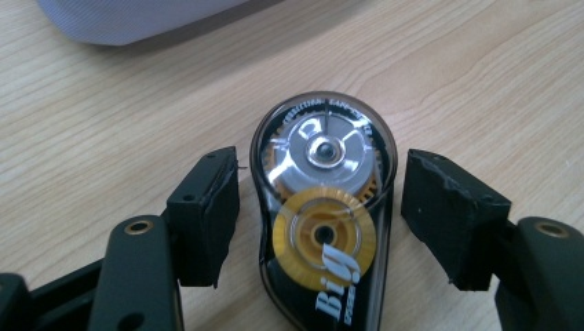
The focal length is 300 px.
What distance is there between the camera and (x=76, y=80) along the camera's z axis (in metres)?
0.13

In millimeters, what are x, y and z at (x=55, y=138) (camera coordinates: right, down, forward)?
(-95, -11, 119)

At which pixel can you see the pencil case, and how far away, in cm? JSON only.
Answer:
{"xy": [130, 17], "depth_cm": 10.9}

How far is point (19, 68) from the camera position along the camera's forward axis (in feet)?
0.44

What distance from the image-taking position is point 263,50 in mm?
138

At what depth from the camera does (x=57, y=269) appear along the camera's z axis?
98 millimetres

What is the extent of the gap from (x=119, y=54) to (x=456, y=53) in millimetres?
156

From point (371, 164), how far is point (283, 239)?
38mm

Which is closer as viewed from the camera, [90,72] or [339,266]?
[339,266]

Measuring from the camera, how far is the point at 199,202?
0.07m

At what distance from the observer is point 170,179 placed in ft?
0.36

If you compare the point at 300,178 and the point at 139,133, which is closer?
the point at 300,178

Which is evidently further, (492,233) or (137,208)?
(137,208)

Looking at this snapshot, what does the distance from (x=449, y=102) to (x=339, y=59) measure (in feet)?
0.17

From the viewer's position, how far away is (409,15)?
148mm

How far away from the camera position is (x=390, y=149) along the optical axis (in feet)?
0.30

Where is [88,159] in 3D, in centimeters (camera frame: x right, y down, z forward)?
(-7.9, -0.3, 11.5)

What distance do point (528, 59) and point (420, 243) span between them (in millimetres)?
105

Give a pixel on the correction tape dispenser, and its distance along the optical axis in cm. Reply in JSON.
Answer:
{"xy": [324, 213], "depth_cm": 9.1}
